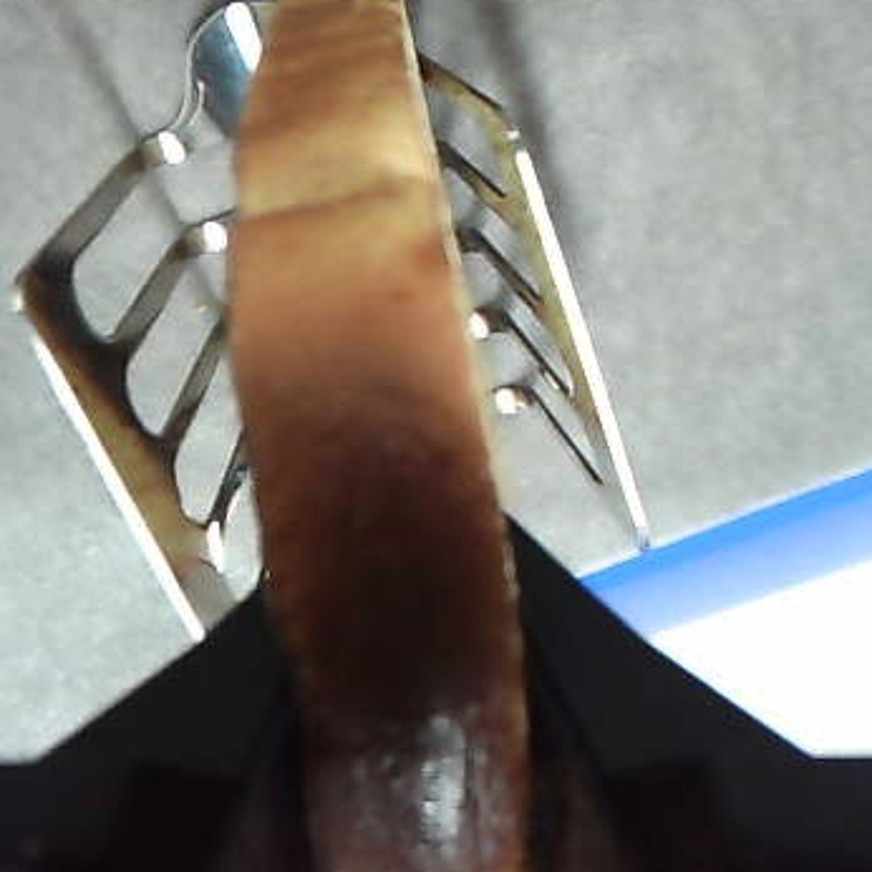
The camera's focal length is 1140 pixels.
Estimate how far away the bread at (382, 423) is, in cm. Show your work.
Real size: about 1.7 cm
Opposite edges: (248, 446), (481, 407)
Size in pixels = sqrt((481 - 248)^2 + (446 - 407)^2) = 236 px
Depth = focal length * real size / size in pixels = 1140 * 1.7 / 236 = 8.2 cm
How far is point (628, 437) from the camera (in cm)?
25.0
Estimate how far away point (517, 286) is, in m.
0.222
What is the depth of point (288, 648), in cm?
8.2
